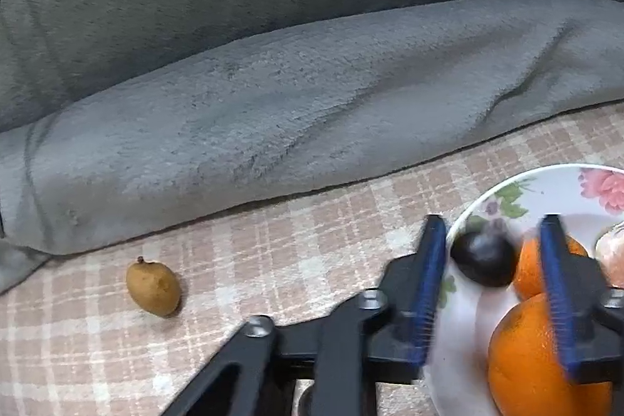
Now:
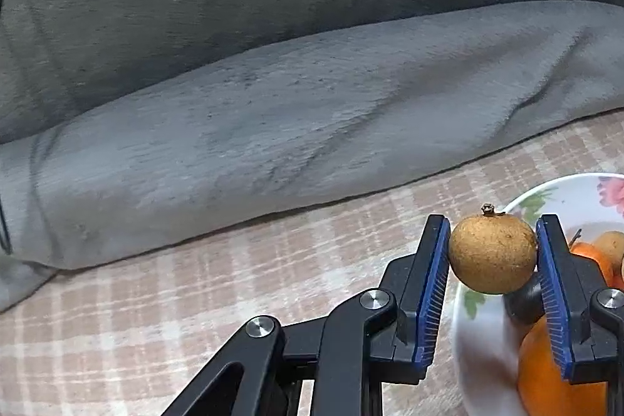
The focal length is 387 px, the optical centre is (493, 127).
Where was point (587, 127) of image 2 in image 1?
[574, 120]
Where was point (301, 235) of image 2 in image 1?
[281, 224]
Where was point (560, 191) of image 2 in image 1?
[539, 181]
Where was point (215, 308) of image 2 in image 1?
[196, 293]
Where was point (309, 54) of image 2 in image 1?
[290, 44]
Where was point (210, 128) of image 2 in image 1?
[194, 116]
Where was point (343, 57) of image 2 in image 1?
[323, 48]
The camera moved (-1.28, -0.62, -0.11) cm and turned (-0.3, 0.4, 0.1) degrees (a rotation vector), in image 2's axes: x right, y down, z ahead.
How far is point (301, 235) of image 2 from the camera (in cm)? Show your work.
Match in image 1: (281, 224)
Lens distortion: too large to triangulate
Depth by eye: about 18.0 cm
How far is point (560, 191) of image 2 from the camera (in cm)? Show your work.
Match in image 1: (539, 181)
Lens distortion: small
Without the rotation = (539, 181) rotated by (0.3, -0.4, -0.1) degrees = (536, 179)
Shift in x = 536 - 560 = -24 px
Pixels from centre = 536 - 493 = 43 px
Depth = (focal length * move right - pixels from centre * move ahead) / shift = (387 * (-1.28) - 43 * (-0.11)) / (-24) = (-495.36 - (-4.73)) / (-24) = -490.63 / (-24) = 20.4 cm
